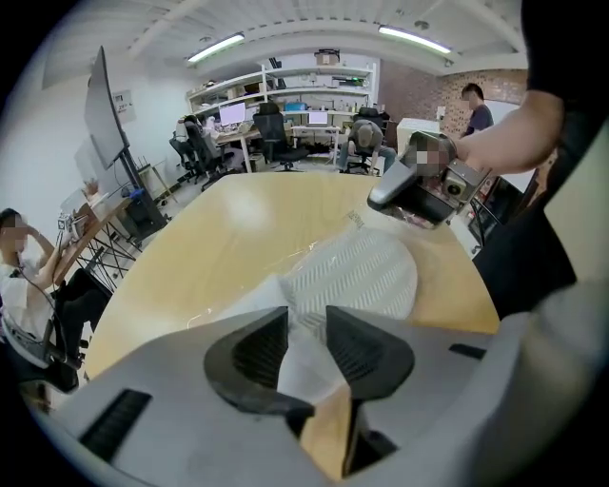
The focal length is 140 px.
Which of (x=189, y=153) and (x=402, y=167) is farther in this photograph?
(x=189, y=153)

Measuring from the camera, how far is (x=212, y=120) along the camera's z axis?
202.6cm

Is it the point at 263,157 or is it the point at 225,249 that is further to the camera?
the point at 263,157

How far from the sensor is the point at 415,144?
13.9 cm

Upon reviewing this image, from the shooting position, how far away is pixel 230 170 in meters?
2.259

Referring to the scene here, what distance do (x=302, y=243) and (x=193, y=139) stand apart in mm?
2508

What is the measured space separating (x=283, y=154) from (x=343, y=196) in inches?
71.44

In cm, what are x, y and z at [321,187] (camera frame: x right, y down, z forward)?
(3.7, -12.4, 33.7)

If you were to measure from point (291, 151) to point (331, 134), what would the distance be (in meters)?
1.155

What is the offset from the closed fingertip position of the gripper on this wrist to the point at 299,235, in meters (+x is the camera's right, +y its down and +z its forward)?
(-0.018, -0.058, 0.111)

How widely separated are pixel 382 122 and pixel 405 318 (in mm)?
3115

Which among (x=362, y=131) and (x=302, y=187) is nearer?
(x=302, y=187)

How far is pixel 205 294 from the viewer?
14.9 centimetres

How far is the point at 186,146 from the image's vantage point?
1.729m

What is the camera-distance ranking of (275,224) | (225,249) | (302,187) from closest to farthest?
1. (225,249)
2. (275,224)
3. (302,187)

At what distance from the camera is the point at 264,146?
1730 millimetres

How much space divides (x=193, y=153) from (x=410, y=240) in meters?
2.963

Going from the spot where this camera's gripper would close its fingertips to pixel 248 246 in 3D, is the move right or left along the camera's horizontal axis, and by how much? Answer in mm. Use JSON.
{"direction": "left", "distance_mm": 93}

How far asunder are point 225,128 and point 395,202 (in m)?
3.331

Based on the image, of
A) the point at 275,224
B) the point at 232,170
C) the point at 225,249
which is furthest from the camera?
the point at 232,170

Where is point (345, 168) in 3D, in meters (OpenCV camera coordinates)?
(0.652, -1.143, 2.172)

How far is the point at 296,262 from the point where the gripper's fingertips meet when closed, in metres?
0.081

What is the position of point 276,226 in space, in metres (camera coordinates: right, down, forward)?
(-0.049, -0.020, 0.237)

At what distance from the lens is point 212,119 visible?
201.9 cm

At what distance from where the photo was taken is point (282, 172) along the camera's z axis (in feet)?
1.383

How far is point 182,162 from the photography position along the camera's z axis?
84.18 inches
